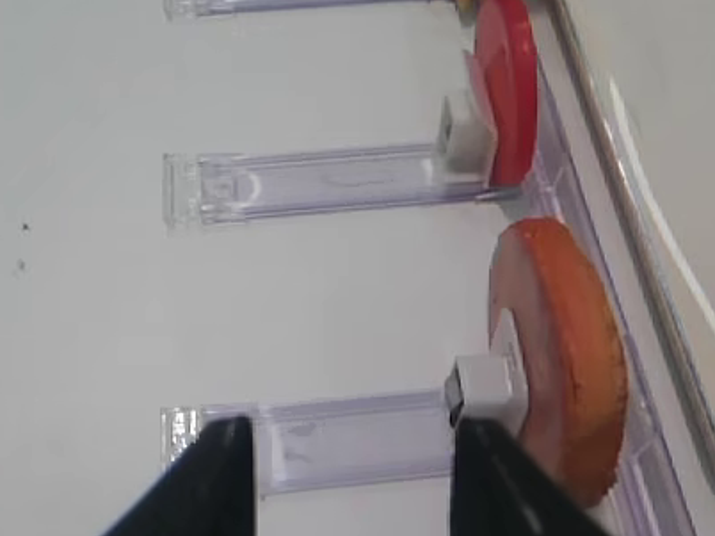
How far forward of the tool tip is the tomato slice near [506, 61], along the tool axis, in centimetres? ~24.4 centimetres
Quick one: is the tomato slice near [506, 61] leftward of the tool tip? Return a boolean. False
